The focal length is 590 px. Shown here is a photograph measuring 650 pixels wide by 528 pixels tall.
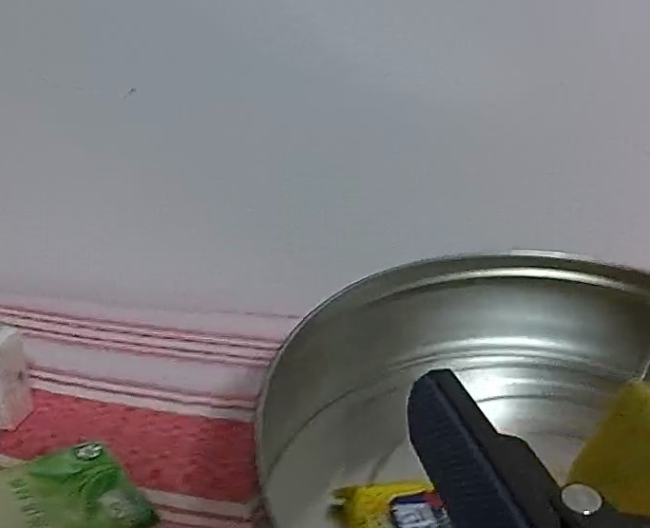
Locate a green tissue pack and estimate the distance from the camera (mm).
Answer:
(49, 526), 172 mm

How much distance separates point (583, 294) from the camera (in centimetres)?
29.5

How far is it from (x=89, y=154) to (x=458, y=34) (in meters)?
0.219

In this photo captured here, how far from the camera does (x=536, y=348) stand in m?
0.298

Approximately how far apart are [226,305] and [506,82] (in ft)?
0.699

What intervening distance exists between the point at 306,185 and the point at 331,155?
22 millimetres

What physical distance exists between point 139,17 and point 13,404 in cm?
21.2

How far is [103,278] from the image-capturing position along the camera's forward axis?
35.3 cm

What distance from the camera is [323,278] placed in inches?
13.82

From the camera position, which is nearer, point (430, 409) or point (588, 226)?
point (430, 409)

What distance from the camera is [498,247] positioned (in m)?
0.343

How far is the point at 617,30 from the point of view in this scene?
27.9 cm

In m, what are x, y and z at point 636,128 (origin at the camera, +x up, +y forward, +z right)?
(0.073, 0.307, 0.191)

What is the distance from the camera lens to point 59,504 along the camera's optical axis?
0.179 metres

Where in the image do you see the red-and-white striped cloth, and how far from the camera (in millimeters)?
(193,436), 278 millimeters

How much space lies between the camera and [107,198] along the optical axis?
12.87 inches

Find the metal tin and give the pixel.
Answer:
(291, 407)

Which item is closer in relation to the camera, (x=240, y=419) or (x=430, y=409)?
(x=430, y=409)

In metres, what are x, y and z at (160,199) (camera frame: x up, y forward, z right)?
(0.037, 0.327, -0.096)

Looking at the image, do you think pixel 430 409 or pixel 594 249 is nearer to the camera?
pixel 430 409
